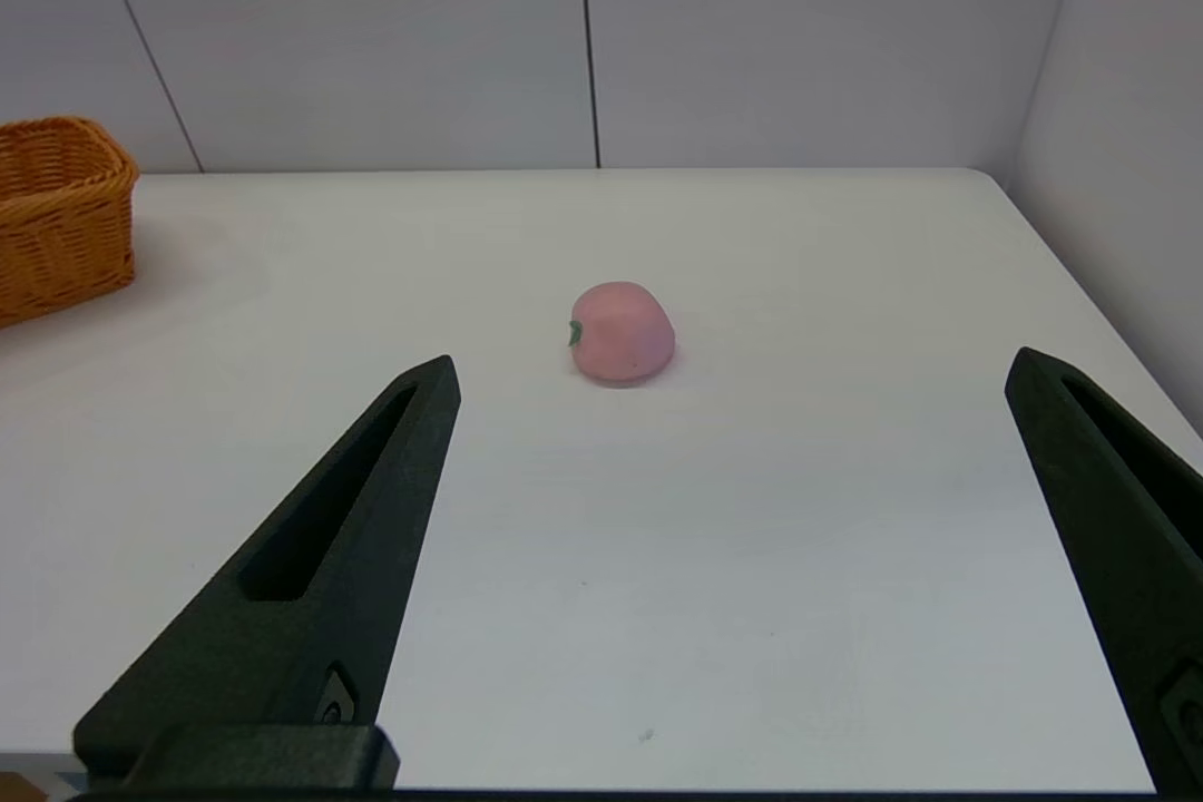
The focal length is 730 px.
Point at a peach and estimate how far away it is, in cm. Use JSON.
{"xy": [622, 331], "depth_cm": 42.7}
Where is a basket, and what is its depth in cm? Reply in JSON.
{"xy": [36, 217], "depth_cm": 46.6}
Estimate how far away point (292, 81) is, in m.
0.633
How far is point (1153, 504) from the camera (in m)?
0.086
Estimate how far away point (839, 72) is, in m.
0.603
